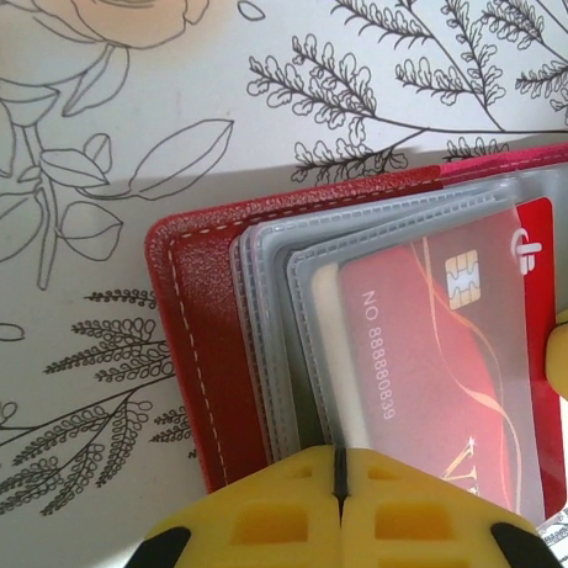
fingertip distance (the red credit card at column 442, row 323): 0.036 meters
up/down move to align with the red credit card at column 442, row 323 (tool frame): 0.024 meters up
